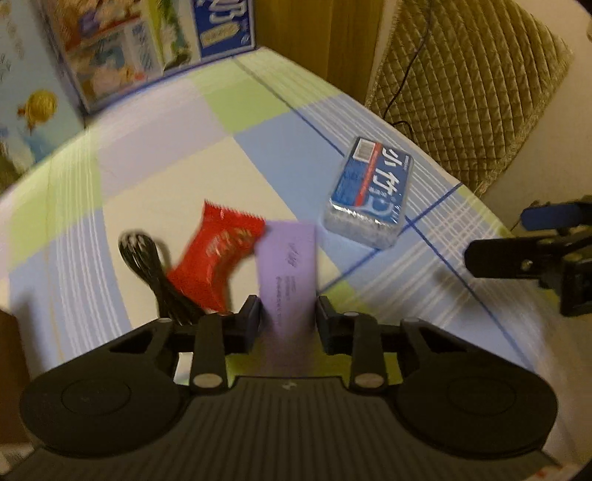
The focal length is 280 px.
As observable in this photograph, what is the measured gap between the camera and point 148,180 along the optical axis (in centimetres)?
23.1

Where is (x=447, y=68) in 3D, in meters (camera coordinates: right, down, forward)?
(0.368, -0.392, 0.482)

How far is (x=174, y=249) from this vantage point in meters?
0.197

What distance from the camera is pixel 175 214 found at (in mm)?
213

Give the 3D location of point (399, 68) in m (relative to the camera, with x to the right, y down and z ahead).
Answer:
(0.282, -0.433, 0.580)

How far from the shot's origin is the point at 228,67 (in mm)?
341

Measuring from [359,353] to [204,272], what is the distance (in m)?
0.116

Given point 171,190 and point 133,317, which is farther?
point 171,190

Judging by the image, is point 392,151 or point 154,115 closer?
point 392,151

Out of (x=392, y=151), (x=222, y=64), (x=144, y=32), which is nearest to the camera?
(x=392, y=151)

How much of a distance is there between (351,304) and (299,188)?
10.4 cm

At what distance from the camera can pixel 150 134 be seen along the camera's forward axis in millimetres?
265

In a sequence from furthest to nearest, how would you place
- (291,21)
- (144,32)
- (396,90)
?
(396,90) → (291,21) → (144,32)

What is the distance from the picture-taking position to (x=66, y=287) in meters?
0.175

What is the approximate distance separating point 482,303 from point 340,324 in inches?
6.11

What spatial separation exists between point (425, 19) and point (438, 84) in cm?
17.0

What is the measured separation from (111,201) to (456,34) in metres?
0.711

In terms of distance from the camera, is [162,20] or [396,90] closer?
[162,20]

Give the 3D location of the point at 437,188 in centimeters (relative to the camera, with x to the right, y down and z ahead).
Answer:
(14.1, -4.5, 23.5)

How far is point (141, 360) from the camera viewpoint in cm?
6.3

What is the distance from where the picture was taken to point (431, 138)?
2.069ft

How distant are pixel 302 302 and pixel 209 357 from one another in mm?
94

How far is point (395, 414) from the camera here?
4.8 centimetres
